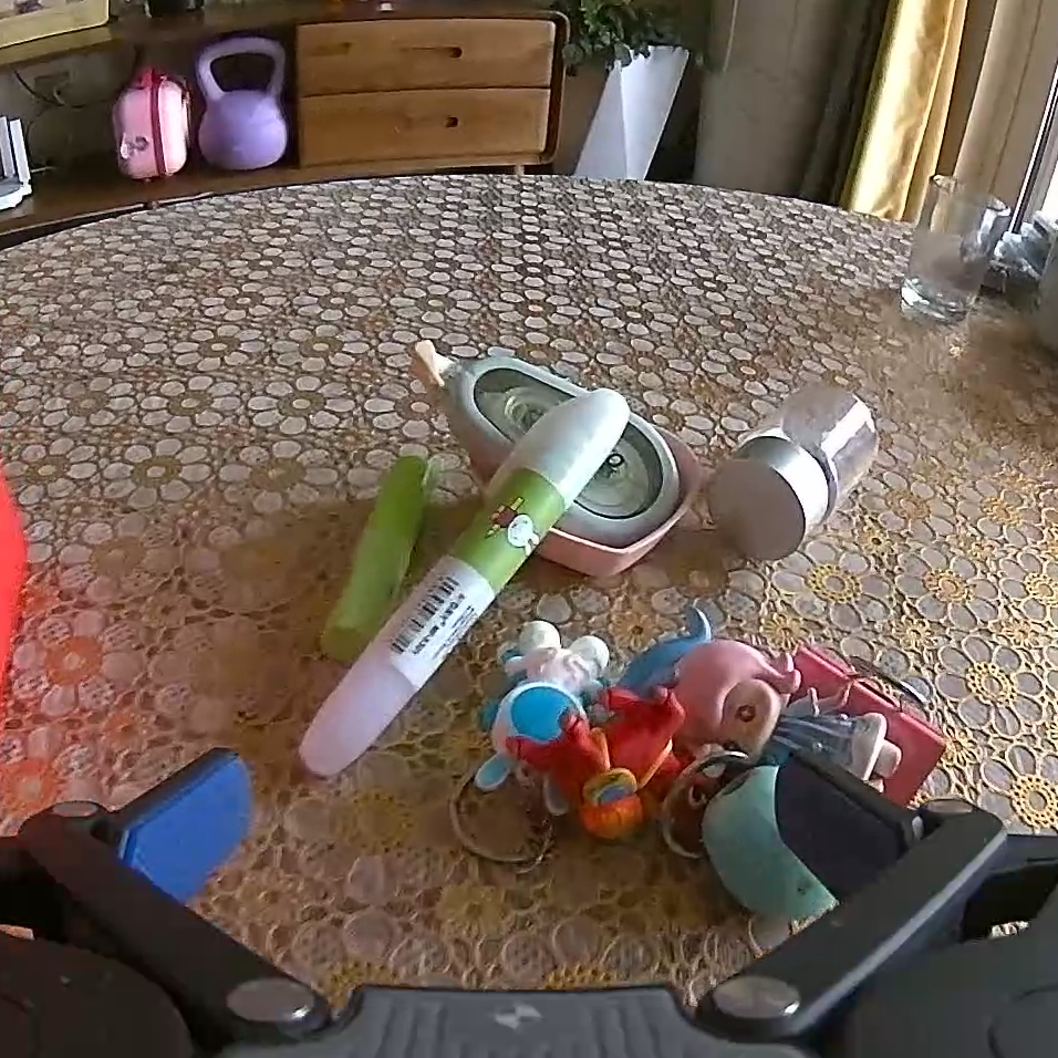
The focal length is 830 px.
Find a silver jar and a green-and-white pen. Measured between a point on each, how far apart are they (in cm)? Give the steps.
Silver jar: pixel (790, 475), depth ~ 24.9 cm
Green-and-white pen: pixel (469, 574), depth ~ 21.9 cm
Gap across the image ~ 10.3 cm
Depth gap = 24.9 - 21.9 = 3.0 cm
Straight-line distance = sqrt(gap across the image**2 + depth gap**2) = sqrt(10.3**2 + 3.0**2) = 10.7 cm
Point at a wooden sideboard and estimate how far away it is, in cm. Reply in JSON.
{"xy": [414, 87], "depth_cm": 139.0}
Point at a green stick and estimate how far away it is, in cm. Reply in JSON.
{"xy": [375, 558], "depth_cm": 24.2}
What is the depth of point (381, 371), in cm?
34.5
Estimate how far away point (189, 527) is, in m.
0.269
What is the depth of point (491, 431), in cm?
25.5
